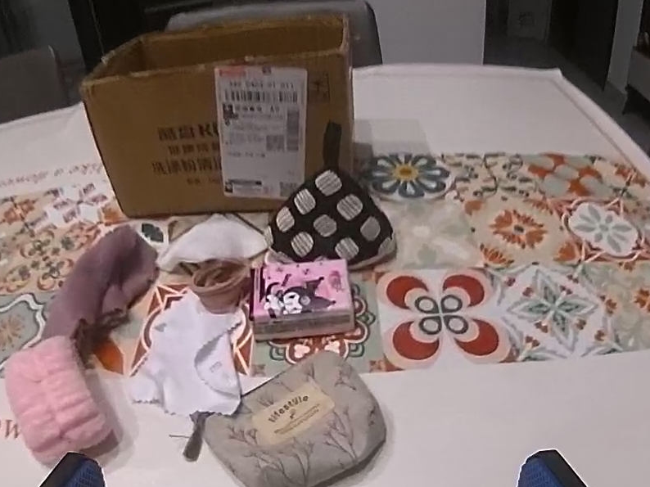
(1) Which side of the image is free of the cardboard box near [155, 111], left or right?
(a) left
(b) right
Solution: (b) right
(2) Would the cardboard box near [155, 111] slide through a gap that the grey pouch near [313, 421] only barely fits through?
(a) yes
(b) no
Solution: (b) no
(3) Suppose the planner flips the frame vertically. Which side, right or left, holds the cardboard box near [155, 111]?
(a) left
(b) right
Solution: (a) left
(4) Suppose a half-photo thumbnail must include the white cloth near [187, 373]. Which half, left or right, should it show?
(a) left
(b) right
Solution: (a) left
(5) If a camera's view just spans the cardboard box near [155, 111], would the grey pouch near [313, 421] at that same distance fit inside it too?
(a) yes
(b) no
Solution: (a) yes
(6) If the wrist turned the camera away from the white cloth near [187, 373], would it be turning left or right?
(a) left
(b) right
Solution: (b) right
